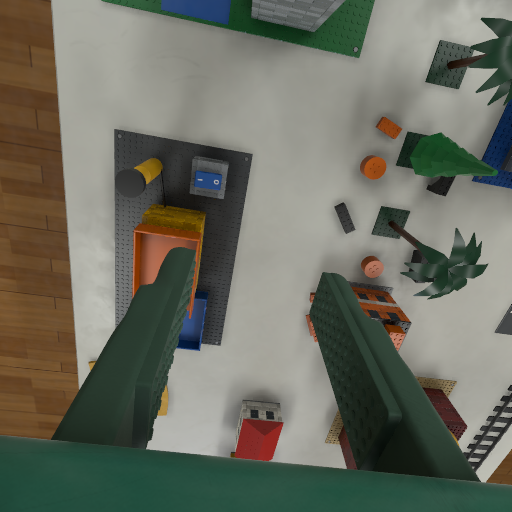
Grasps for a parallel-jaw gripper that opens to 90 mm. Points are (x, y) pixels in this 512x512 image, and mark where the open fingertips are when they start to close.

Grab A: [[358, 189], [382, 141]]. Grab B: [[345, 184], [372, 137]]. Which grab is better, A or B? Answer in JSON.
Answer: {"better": "A", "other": "slips"}

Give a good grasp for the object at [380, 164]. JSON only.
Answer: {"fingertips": [[365, 150], [377, 181]]}

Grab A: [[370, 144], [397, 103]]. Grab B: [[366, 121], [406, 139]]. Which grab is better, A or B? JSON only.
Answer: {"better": "A", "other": "blocked"}

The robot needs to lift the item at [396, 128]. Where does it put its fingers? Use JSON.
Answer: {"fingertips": [[379, 140], [394, 113]]}

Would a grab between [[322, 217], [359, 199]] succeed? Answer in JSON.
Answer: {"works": true}

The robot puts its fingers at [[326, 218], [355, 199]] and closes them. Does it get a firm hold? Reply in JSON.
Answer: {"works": true}

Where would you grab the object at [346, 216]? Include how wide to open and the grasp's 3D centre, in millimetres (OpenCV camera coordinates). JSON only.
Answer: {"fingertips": [[332, 223], [357, 212]], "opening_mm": 41, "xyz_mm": [140, -59, 503]}

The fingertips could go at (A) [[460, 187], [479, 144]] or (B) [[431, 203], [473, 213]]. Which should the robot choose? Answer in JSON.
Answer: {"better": "A", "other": "misses"}

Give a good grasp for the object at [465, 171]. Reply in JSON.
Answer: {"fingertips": [[461, 184], [478, 148]]}

